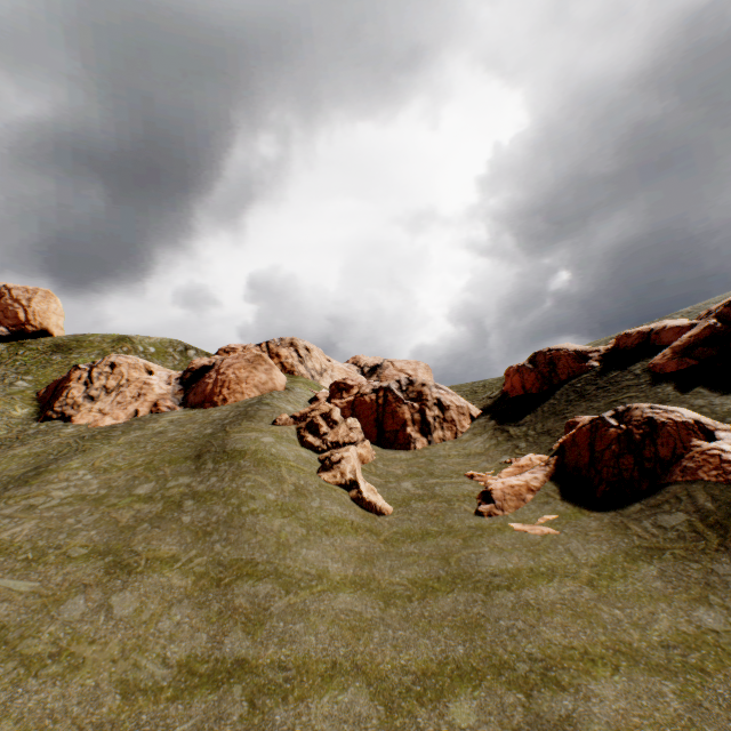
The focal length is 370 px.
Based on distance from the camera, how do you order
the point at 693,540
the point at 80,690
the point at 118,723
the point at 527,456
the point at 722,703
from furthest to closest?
1. the point at 527,456
2. the point at 693,540
3. the point at 80,690
4. the point at 118,723
5. the point at 722,703

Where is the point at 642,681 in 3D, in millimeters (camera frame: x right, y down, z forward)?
(5832, 6649, 7695)

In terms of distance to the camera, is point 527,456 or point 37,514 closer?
point 37,514

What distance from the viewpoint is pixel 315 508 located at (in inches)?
631

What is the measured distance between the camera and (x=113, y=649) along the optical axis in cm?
952

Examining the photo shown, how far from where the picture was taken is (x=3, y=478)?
20.0m

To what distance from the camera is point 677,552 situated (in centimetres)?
1109

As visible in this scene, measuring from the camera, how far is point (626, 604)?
32.0 ft

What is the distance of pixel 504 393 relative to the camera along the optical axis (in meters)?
33.8

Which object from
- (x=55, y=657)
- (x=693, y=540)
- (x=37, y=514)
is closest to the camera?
(x=55, y=657)

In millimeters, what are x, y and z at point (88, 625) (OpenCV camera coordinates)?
(-7679, 7204, 10133)

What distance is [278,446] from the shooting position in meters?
20.5

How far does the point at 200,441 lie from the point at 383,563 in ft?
45.6

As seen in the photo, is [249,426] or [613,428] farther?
[249,426]

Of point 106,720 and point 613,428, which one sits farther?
point 613,428

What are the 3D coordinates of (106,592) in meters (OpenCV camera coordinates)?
(-7.94, 6.96, 11.22)

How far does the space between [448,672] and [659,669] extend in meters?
4.51

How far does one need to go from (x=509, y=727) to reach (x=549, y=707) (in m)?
0.94

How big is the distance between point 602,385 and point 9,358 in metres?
64.7

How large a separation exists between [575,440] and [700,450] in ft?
15.7

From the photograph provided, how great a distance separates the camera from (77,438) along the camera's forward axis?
1012 inches

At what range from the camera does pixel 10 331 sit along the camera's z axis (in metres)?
55.2

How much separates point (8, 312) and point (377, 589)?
71.7 meters
